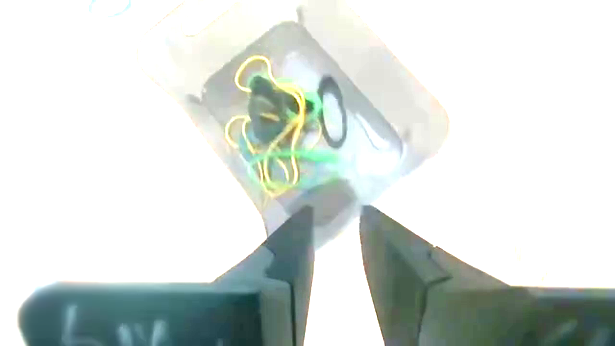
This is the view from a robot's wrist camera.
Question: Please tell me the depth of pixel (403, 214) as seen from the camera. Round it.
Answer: 10 in

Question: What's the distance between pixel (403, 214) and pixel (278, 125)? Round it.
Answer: 5 in

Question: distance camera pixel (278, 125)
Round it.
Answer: 11 in

